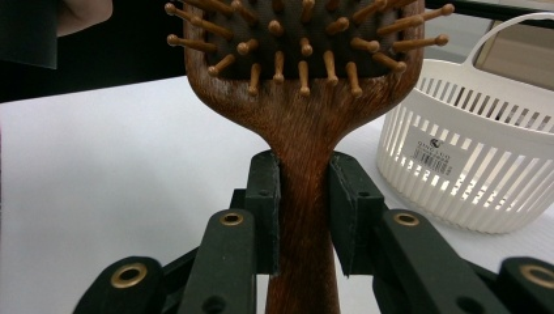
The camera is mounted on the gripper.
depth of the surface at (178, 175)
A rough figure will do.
0.28 meters.
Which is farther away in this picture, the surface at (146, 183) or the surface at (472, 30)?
The surface at (472, 30).
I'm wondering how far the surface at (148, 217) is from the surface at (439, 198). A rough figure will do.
0.24 meters.
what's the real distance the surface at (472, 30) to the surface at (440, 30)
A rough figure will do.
0.13 meters.
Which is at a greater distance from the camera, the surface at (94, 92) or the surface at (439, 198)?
The surface at (94, 92).
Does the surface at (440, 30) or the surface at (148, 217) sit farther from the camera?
The surface at (440, 30).
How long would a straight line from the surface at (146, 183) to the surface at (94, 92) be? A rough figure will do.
0.25 meters.
